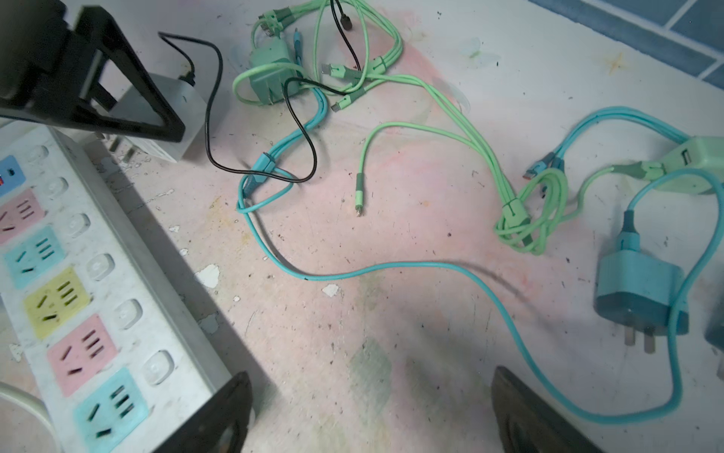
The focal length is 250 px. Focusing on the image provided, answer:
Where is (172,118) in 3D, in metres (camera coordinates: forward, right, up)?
(0.196, -0.151, 0.085)

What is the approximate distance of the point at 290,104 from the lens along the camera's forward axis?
0.24 m

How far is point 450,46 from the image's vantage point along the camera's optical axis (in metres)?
0.29

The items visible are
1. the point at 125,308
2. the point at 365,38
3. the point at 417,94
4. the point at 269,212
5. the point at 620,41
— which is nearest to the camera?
the point at 125,308

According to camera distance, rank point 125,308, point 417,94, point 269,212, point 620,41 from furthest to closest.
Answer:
point 620,41
point 417,94
point 269,212
point 125,308

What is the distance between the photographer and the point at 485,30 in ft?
0.97

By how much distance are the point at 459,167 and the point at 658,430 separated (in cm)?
21.9

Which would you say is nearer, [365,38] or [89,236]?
[89,236]

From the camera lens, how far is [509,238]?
0.666 ft

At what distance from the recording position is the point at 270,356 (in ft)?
0.61

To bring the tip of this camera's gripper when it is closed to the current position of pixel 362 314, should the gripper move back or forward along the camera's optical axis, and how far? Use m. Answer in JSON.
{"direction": "forward", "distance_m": 0.099}

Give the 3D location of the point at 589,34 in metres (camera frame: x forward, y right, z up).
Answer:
(0.292, 0.252, 0.217)

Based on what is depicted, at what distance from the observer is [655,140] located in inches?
9.57

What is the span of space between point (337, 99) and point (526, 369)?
27.7 centimetres

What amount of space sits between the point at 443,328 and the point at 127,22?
48.5 cm

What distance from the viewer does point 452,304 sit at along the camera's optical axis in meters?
0.20

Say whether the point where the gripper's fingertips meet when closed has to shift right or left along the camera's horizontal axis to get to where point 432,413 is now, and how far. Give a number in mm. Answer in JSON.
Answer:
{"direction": "right", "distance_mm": 44}

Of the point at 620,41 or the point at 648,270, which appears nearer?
the point at 648,270

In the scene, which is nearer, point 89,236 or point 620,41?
point 89,236

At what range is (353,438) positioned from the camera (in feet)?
0.55

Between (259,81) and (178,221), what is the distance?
139mm

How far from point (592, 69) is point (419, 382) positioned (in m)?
0.35

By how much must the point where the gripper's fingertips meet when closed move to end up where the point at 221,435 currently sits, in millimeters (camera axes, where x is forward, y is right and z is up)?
(-20, -42, -4)

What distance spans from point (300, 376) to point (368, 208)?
0.13m

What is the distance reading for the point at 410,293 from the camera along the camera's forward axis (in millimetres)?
199

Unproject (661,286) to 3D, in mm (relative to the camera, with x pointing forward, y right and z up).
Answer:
(170, 196, -30)

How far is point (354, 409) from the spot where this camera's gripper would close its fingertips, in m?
0.10
